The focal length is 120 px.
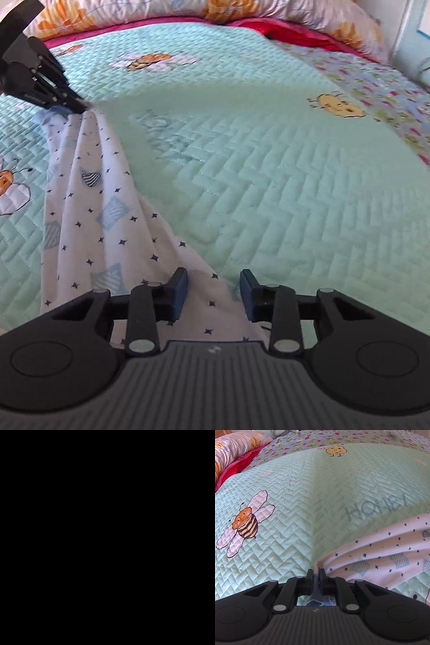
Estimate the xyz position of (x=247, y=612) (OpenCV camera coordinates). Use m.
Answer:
(-0.041, 0.041, 0.049)

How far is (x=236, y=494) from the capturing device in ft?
1.11

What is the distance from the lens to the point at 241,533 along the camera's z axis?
0.757 feet

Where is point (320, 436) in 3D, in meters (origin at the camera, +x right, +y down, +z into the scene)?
(-0.002, -0.613, 0.561)

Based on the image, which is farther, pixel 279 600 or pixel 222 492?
pixel 222 492

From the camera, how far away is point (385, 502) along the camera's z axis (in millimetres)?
210

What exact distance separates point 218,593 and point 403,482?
48.7 cm

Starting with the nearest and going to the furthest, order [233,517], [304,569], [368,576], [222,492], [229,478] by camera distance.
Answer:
[368,576]
[304,569]
[233,517]
[222,492]
[229,478]

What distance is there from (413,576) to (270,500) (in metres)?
0.32

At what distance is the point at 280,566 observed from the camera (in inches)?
7.02

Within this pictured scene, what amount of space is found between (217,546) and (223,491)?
0.31 meters

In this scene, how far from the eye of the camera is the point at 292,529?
0.697 feet

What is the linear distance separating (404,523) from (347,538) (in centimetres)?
9.5

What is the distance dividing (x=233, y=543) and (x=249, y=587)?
118mm

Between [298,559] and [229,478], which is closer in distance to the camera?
[298,559]

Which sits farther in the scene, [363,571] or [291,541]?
[291,541]

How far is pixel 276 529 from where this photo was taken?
0.22m

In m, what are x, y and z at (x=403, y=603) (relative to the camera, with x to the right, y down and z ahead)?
(0.051, 0.039, 0.056)

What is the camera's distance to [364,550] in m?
0.15

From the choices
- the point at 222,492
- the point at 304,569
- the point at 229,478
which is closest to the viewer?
the point at 304,569

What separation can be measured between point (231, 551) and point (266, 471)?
0.33m

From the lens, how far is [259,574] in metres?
0.18

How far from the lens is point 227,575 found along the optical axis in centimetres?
18.3
